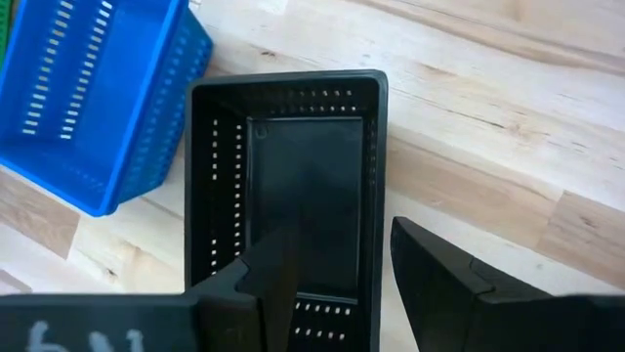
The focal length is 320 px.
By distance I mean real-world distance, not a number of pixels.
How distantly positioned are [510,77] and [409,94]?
0.210 ft

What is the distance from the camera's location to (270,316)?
6.4 cm

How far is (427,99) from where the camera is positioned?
0.218 meters

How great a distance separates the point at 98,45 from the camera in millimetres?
257

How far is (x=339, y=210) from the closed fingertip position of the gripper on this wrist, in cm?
11.9

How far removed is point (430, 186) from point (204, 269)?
0.160 meters

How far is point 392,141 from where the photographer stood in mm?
224

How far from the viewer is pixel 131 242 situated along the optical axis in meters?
0.281

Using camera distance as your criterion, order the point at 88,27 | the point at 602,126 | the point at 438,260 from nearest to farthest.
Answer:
the point at 438,260 → the point at 602,126 → the point at 88,27

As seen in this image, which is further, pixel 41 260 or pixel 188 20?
pixel 41 260

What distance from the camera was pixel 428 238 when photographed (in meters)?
0.086

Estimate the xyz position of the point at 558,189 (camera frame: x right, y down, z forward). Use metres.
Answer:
(0.155, 0.007, 0.198)

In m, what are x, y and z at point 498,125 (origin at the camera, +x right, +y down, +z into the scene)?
(0.122, -0.034, 0.207)

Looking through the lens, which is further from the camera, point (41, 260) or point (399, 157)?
point (41, 260)

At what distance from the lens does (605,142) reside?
192 millimetres

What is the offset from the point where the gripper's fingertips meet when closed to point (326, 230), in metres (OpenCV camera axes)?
(-0.002, 0.020, 0.122)

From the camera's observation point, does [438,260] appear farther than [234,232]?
No

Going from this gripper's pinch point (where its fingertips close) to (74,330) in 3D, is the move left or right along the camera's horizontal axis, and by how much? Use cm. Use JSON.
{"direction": "left", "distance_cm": 3.7}

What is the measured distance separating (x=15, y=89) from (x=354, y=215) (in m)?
0.258

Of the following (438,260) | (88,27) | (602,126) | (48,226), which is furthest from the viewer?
(48,226)

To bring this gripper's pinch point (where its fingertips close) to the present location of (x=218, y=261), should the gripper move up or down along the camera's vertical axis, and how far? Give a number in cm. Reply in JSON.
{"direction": "down", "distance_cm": 3.8}

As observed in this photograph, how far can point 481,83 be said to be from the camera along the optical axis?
0.209m

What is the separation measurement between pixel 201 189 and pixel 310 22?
0.484ft

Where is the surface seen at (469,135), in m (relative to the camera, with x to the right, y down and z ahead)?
(0.104, -0.028, 0.211)

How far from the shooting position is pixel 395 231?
0.097m

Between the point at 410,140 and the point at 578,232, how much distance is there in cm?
11.8

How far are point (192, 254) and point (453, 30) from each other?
22.4 centimetres
